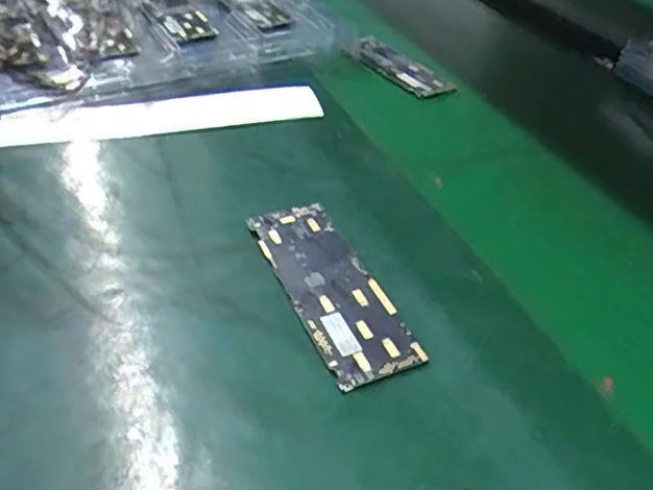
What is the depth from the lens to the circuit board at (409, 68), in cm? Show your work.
Edge pixels: (359, 39), (452, 92)
Physical span parallel to the image plane ≈ 9.6 cm
Apparent span = √((452 − 359)² + (92 − 39)²) = 107 px
Focal length ≈ 610 px
Distance from the camera = focal length × physical span ÷ apparent span = 610 × 9.6 ÷ 107 = 54.7 cm
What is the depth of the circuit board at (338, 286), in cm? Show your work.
Edge pixels: (292, 207), (389, 376)
Physical span parallel to the image plane ≈ 9.9 cm
Apparent span = √((389 − 292)² + (376 − 207)²) = 195 px
Distance from the camera = focal length × physical span ÷ apparent span = 610 × 9.9 ÷ 195 = 31.0 cm
